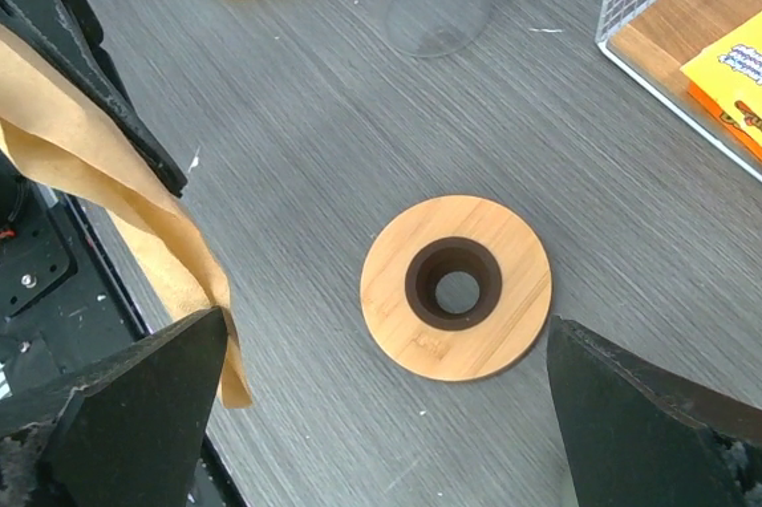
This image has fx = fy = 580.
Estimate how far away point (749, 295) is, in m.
0.343
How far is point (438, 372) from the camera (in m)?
0.346
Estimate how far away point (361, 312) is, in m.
0.395
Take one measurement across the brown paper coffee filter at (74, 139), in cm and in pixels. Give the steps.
True span ~ 2.2 cm
Edge pixels: (32, 179), (103, 113)
Span in pixels = sqrt((103 - 32)**2 + (179 - 113)**2) = 97 px
